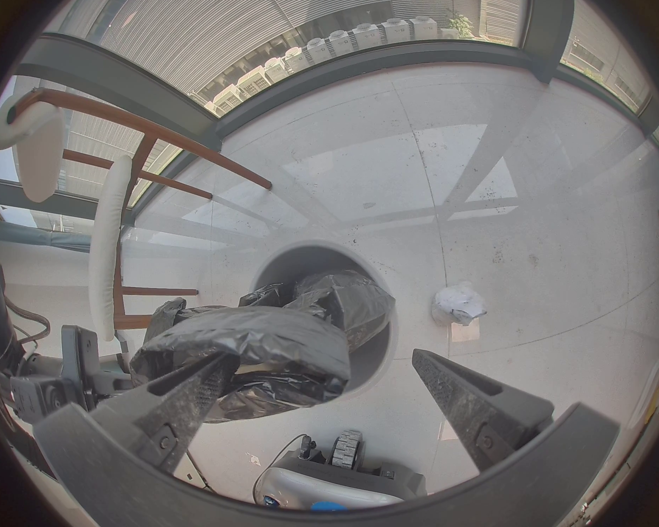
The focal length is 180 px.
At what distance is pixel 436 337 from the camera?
381 millimetres

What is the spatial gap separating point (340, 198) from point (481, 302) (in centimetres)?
41.0

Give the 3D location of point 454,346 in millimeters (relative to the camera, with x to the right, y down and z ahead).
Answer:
(303, 200, 364)

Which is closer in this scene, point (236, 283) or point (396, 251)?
point (396, 251)

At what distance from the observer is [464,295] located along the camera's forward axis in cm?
32.4

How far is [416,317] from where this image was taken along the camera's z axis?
15.80 inches

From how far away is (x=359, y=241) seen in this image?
1.478 feet

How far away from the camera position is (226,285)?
2.002ft

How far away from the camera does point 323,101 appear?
0.50 m

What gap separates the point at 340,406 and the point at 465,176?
0.71 metres

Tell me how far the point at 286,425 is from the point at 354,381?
21.04 inches

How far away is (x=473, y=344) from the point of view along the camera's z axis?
0.35 metres

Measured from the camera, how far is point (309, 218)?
0.50 meters

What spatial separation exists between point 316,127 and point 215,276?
64.6cm

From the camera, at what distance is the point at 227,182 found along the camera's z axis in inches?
24.86

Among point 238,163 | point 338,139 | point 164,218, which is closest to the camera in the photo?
point 338,139

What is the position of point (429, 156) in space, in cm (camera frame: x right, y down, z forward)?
(25.5, -27.3, 38.8)

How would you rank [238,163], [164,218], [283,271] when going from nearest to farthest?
[283,271] → [238,163] → [164,218]

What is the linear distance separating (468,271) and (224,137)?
1.05 m

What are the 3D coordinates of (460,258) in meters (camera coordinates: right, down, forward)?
(0.304, -0.012, 0.369)

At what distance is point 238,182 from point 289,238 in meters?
0.33

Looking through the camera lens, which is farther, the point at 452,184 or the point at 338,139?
the point at 338,139

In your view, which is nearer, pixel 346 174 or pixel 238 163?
pixel 346 174
